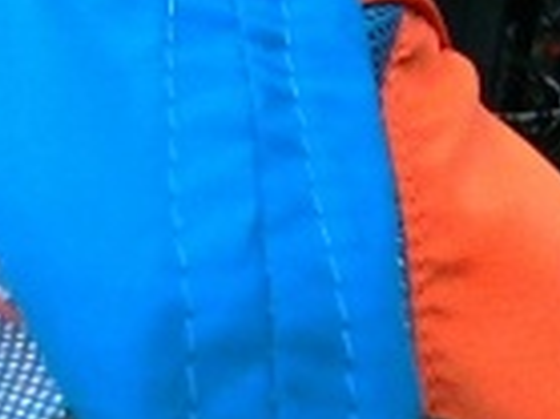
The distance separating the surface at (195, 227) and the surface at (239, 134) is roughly 0.4 inches.
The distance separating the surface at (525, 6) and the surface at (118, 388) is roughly 79.5 inches.
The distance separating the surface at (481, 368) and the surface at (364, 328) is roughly 1.6 inches.
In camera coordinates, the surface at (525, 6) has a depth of 77.8 inches.
